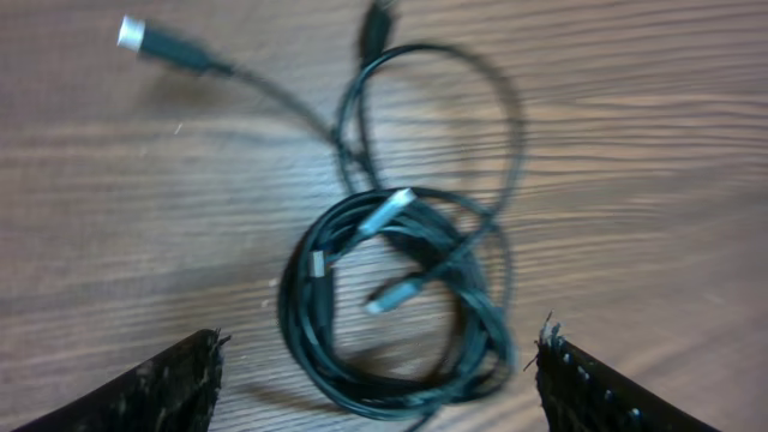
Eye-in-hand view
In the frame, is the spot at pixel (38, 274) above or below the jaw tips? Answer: above
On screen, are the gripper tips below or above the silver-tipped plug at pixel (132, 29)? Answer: below
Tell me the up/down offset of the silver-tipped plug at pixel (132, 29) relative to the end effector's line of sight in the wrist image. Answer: 0.072 metres up
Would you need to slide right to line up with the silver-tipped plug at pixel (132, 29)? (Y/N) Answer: N
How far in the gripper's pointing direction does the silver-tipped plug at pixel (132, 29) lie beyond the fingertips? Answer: 0.087 metres
